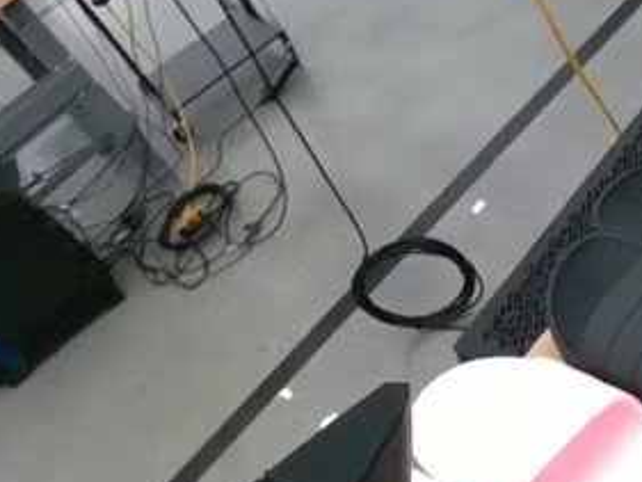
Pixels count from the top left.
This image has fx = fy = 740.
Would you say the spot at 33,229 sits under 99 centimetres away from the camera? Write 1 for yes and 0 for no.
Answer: 0
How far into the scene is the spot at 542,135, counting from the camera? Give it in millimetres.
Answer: 2097 millimetres
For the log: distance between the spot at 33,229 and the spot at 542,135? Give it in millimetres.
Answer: 1499 millimetres
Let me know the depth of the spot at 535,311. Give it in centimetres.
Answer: 102 centimetres
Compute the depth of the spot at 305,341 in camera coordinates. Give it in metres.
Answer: 2.02 metres
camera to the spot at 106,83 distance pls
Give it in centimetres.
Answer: 290 centimetres
